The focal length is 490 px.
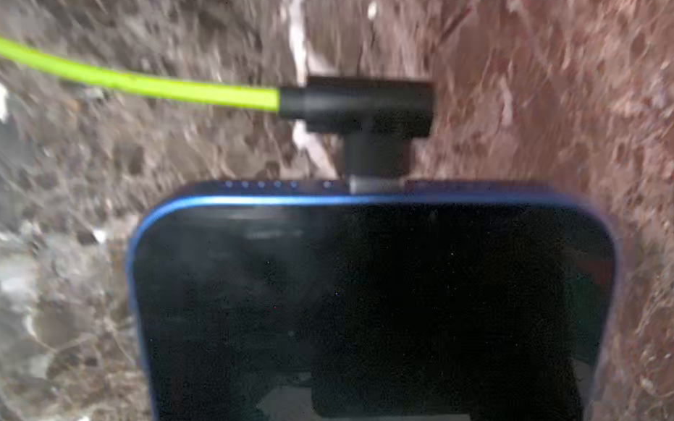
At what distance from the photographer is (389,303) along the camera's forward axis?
66 millimetres

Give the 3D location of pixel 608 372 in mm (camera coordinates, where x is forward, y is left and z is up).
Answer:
(210, -122, -68)

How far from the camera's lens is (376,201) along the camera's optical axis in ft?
0.202

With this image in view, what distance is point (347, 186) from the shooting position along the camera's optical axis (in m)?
0.064

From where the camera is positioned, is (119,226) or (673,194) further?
(673,194)

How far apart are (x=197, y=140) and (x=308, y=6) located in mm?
49

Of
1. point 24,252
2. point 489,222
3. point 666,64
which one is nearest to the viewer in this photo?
point 489,222

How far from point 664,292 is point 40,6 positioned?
0.254 m

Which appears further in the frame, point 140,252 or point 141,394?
point 141,394

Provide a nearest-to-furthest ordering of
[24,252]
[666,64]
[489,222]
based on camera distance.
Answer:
[489,222], [24,252], [666,64]

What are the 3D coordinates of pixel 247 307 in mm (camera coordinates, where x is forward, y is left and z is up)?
(67, 12, -12)

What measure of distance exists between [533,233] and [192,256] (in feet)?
0.146

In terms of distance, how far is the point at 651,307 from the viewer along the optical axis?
21.4cm

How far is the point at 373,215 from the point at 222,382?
0.032 metres

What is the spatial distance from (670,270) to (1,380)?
0.837 feet

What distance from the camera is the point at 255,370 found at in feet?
0.229

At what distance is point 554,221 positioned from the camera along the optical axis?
0.062 metres

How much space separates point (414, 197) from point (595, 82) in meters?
0.159

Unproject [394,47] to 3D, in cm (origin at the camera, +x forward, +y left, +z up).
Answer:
(15.5, -1.9, 4.8)

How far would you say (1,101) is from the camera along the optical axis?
0.404ft

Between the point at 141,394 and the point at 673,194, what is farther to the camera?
the point at 673,194

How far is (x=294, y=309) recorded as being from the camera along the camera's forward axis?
0.067m

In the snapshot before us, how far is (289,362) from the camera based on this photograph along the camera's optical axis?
6.9 cm
